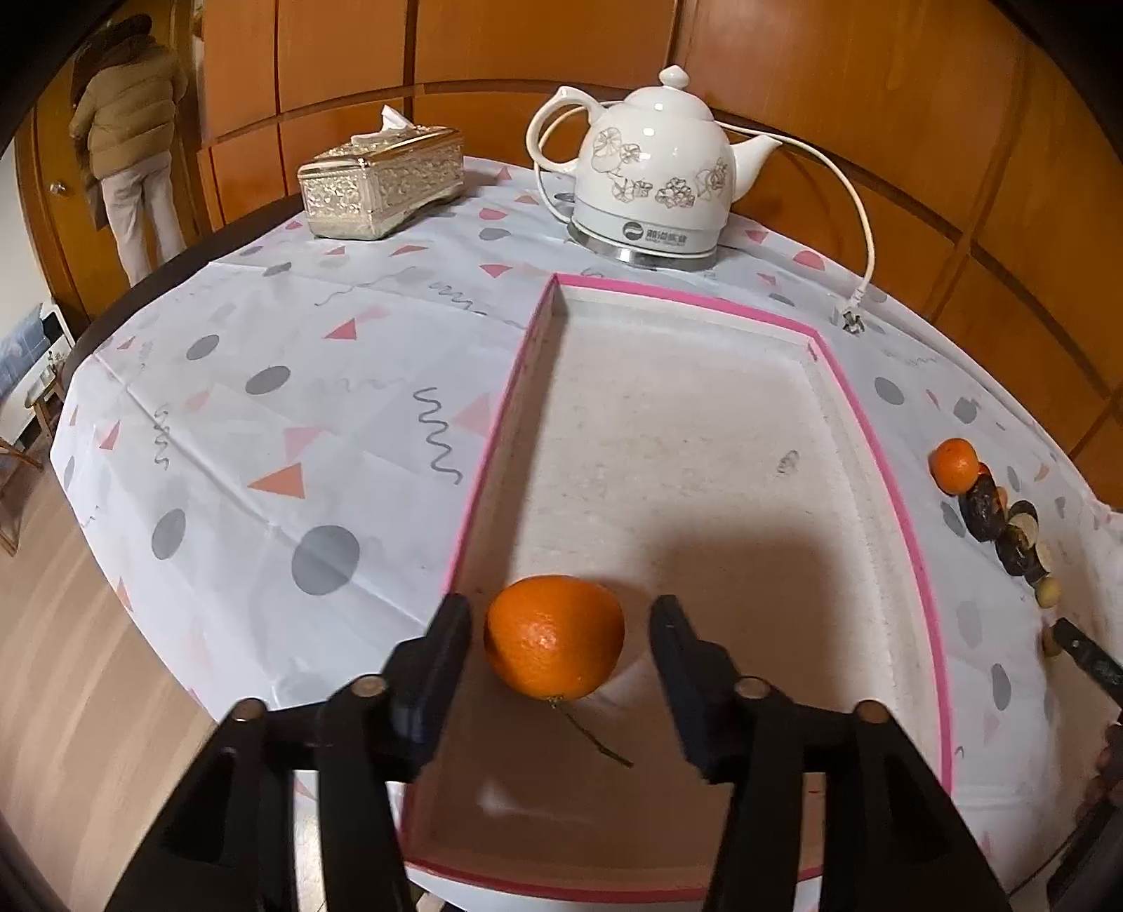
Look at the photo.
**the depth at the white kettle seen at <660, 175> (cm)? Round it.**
The white kettle seen at <660, 175> sits about 27cm away.

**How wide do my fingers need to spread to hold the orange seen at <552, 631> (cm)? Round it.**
The orange seen at <552, 631>: about 4cm.

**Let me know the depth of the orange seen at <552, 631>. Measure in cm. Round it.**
Somewhere near 11cm.

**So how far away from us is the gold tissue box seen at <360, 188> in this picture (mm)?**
It's roughly 303mm from the lens.

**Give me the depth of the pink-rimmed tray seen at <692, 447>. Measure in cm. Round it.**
Somewhere near 20cm.

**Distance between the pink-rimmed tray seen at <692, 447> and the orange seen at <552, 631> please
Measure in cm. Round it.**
They're about 13cm apart.

